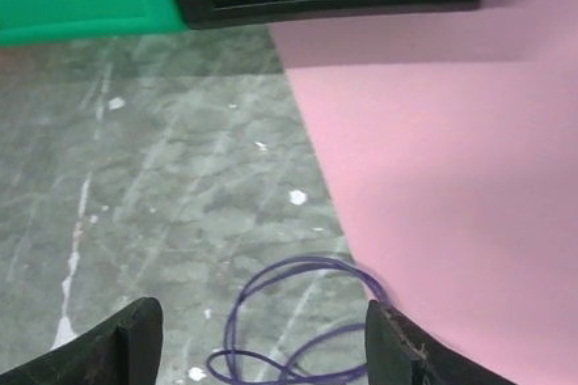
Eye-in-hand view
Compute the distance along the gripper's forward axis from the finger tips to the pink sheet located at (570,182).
0.071 m
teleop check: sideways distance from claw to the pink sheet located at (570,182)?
Right 0.112 m
